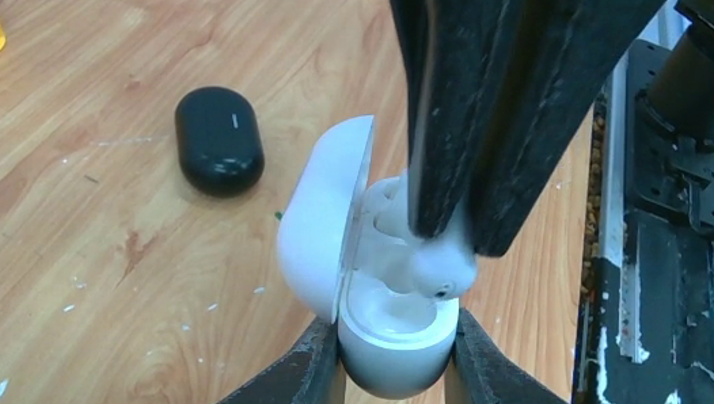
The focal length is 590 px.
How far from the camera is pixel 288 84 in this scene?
1.174ft

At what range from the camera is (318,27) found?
1.327ft

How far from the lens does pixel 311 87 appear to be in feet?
1.180

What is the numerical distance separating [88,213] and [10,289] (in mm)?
47

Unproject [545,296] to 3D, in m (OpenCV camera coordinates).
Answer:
(0.094, 0.047, 0.283)

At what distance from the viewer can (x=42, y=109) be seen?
12.12 inches

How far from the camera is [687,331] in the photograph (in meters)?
0.283

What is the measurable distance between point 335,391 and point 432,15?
0.220ft

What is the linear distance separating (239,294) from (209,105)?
99 millimetres

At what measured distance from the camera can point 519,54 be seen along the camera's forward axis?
3.01 inches

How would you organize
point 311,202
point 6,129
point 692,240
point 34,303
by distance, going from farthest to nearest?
point 692,240 > point 6,129 > point 34,303 > point 311,202

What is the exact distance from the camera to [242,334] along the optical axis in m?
0.242

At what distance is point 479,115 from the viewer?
81 millimetres

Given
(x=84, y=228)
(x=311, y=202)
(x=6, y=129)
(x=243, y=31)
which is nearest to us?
(x=311, y=202)

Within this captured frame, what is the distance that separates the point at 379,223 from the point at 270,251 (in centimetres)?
15.8

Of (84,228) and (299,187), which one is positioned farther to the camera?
(84,228)

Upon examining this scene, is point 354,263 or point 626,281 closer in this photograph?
point 354,263

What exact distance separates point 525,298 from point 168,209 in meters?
0.175

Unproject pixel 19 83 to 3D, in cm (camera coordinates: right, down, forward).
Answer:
(-17.1, -6.0, 31.7)

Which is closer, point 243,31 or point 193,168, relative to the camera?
point 193,168

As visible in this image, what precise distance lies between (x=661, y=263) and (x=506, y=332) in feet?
0.379

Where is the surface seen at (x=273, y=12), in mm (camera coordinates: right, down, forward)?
(-54, -125, 405)

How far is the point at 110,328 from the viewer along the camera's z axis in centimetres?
23.4
